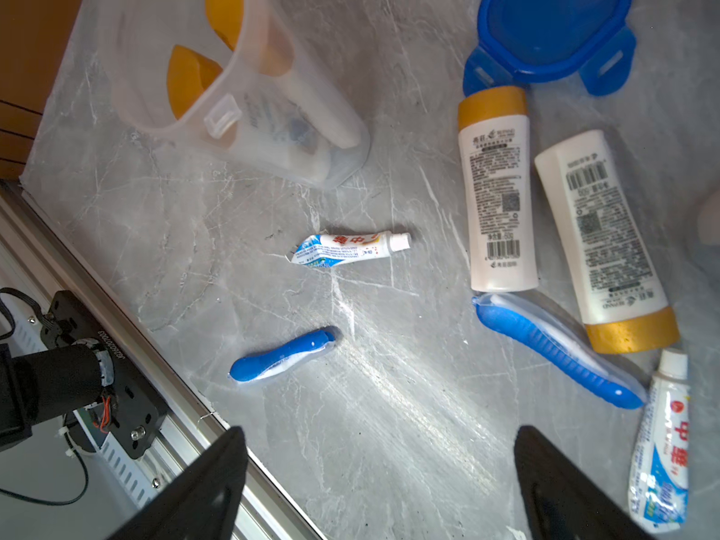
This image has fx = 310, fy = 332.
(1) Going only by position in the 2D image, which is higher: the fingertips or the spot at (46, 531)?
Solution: In the 2D image, the fingertips appear higher than the spot at (46, 531).
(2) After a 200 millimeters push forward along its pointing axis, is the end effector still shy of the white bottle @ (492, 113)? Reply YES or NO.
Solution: NO
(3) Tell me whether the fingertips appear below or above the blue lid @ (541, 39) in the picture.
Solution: The fingertips appear below the blue lid @ (541, 39) in the picture.
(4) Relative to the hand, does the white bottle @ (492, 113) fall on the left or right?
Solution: Right!
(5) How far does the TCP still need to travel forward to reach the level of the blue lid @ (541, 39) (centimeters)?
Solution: Close to 17.0 centimeters.
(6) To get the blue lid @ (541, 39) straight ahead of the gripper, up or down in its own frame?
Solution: You'd move up.
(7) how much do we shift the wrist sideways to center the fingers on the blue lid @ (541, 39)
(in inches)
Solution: Estimate: 3.9 inches right.
